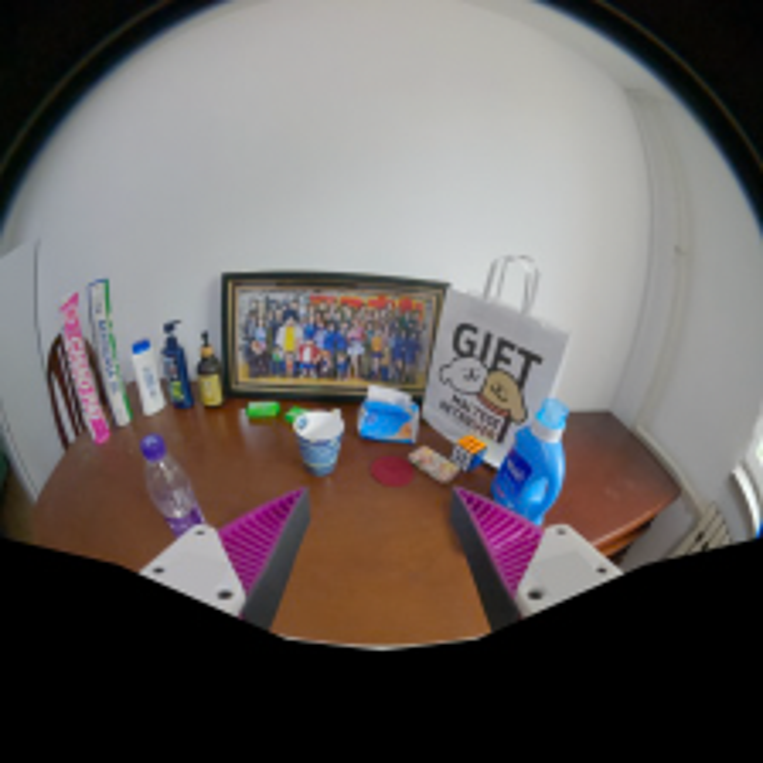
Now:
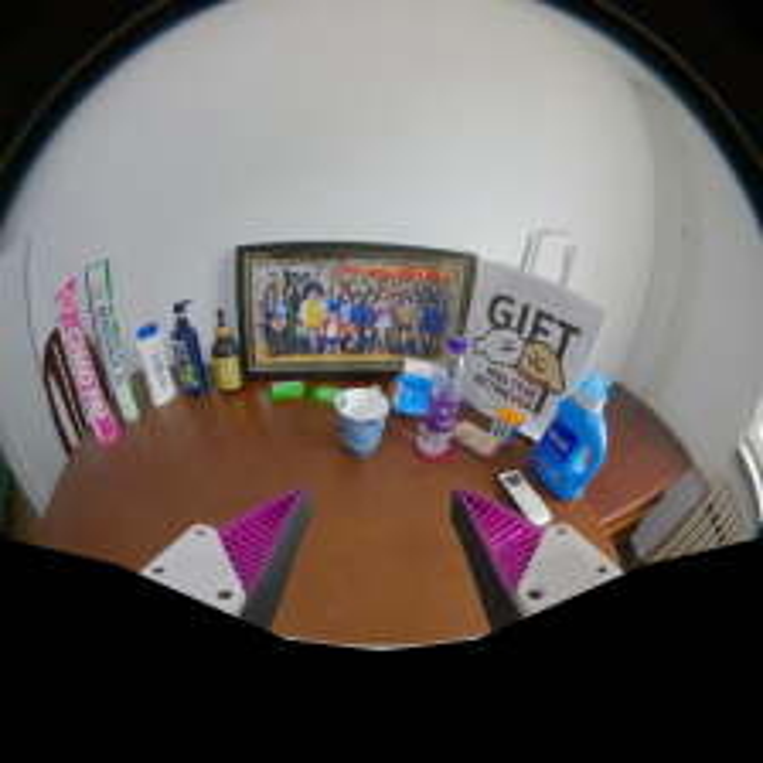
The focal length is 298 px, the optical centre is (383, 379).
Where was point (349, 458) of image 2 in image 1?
[308, 475]
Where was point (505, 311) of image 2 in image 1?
[469, 340]
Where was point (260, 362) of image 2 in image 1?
[241, 382]
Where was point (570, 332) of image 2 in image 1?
[530, 359]
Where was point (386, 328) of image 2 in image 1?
[358, 355]
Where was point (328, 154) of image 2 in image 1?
[308, 187]
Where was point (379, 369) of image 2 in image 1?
[350, 394]
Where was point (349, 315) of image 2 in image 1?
[323, 341]
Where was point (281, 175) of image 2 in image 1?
[264, 206]
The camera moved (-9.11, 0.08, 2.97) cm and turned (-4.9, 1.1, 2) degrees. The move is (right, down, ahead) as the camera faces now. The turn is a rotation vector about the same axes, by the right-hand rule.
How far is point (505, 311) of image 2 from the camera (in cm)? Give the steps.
In image 1: (469, 340)
Lens distortion: too large to triangulate
Depth ≈ 58.7 cm
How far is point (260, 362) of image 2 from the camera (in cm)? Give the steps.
In image 1: (241, 382)
Lens distortion: too large to triangulate
Depth ≈ 72.6 cm
